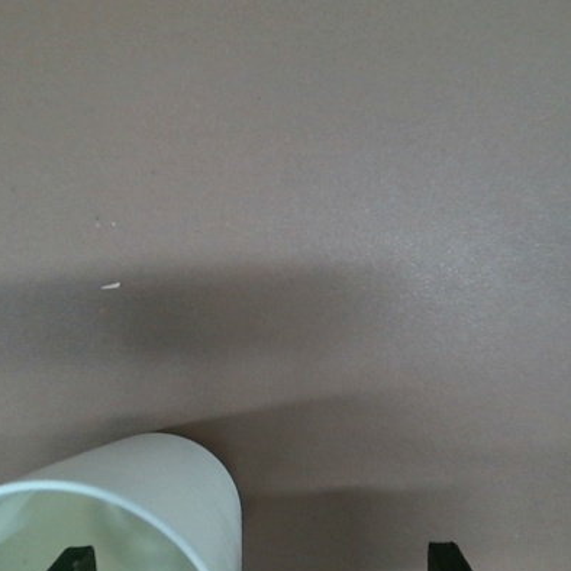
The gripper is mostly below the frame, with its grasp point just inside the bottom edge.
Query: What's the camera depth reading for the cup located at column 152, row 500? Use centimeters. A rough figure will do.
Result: ~12 cm
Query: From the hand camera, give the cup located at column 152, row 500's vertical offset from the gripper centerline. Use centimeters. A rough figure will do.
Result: 3 cm up
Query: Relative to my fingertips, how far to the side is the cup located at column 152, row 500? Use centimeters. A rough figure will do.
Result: 2 cm left
